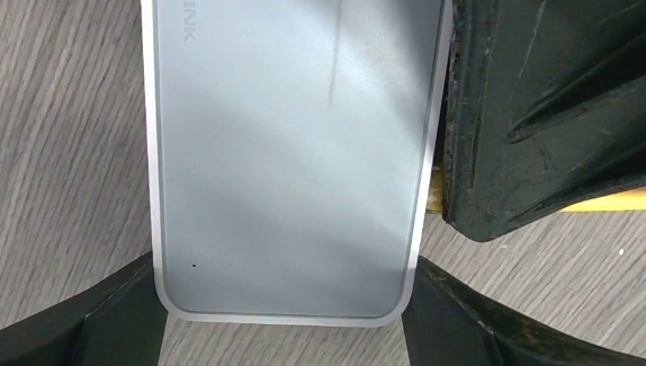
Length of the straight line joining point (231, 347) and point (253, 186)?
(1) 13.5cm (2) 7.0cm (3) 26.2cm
2

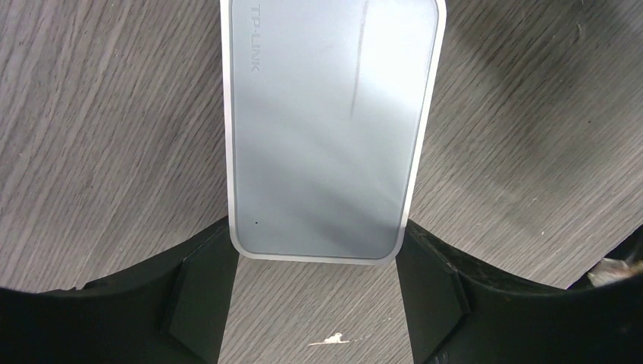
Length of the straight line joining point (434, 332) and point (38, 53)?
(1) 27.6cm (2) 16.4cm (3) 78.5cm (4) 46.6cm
2

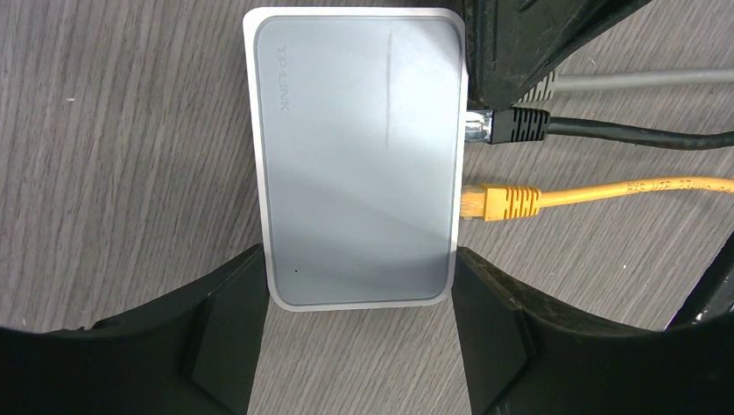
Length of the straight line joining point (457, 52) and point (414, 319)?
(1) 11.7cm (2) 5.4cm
1

